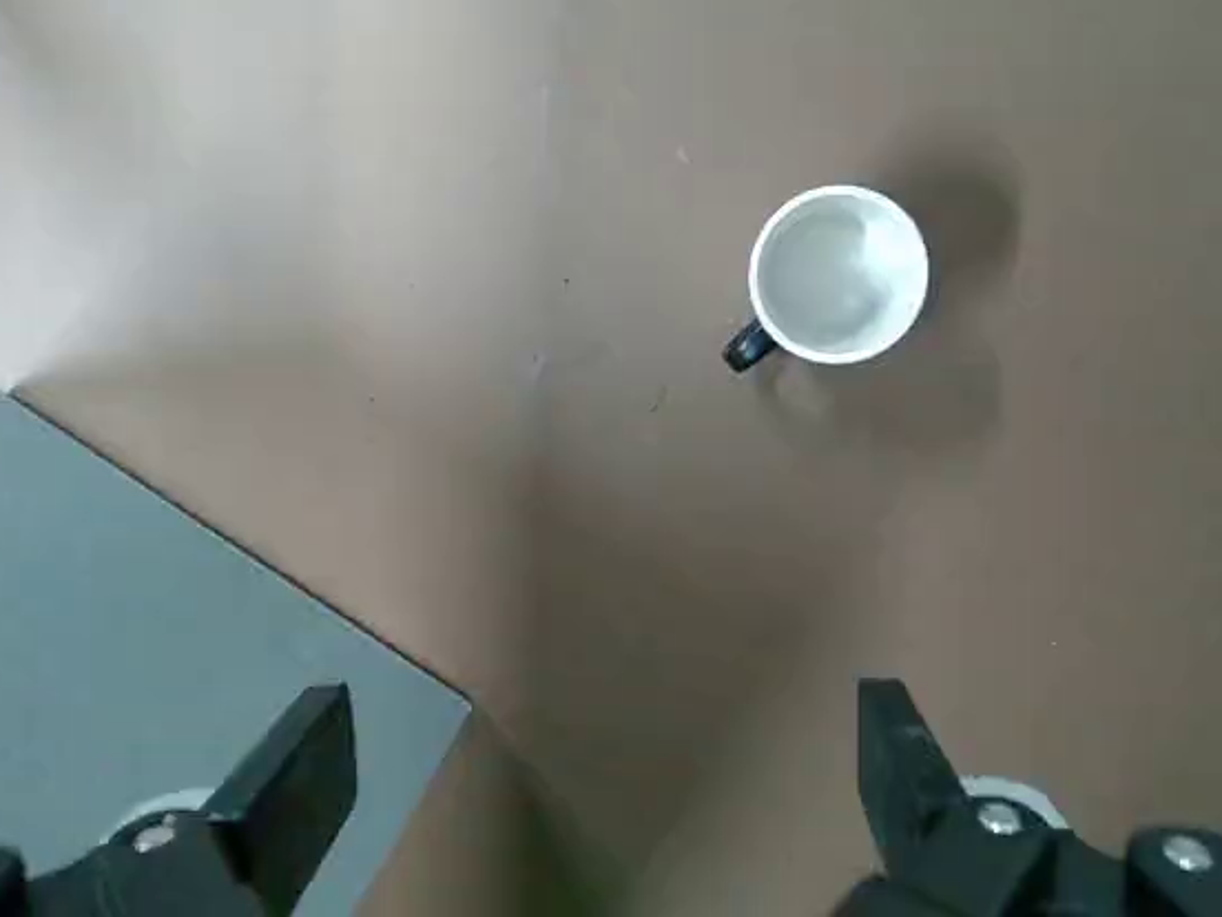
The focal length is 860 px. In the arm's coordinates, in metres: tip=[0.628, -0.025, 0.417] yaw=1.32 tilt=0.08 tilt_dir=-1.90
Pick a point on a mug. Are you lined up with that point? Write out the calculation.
Mug: at (835, 275)
Going straight down, the gripper lands at: (701, 404)
Gap right in the picture ≈ 0.085 m
Gap up in the picture ≈ 0.083 m
Picture right, in the arm's axes = (cos(yaw), sin(yaw)) = (cos(1.32), sin(1.32)) = (0.248, 0.969)
Picture up, in the arm's axes = (-sin(yaw), cos(yaw)) = (-0.969, 0.248)
Move = gap right × picture right + gap up × picture up = 0.085 × (0.248, 0.969) + 0.083 × (-0.969, 0.248) = (-0.059, 0.103) m
New position = tip + move = (0.628, -0.025) + (-0.059, 0.103) = (0.569, 0.078) m
Distance to move = √((-0.059)² + 0.103²) = 0.119 m
Lined up (within 0.02 m)? 0.119 ≥ 0.02, so no
